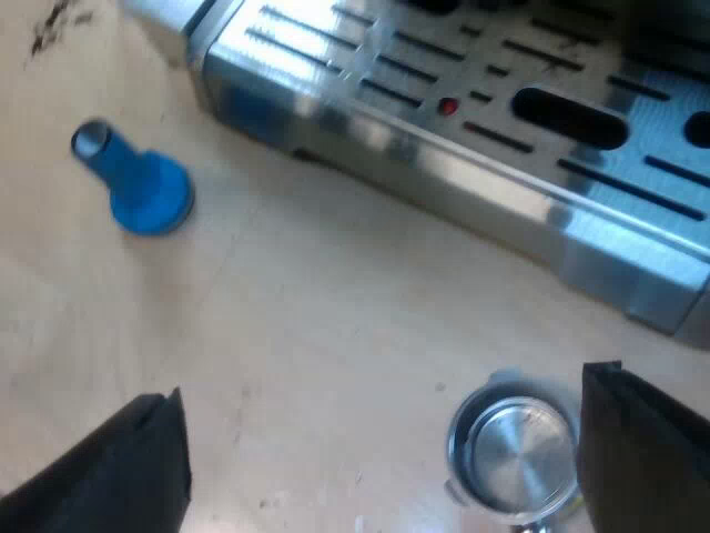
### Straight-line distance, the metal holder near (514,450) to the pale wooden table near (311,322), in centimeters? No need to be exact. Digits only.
13

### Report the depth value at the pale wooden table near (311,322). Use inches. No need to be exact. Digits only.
15

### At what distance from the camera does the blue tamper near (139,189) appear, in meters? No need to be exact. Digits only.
0.39

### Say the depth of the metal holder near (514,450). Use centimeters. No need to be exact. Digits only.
31

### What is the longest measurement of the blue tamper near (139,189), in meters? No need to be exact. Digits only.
0.07

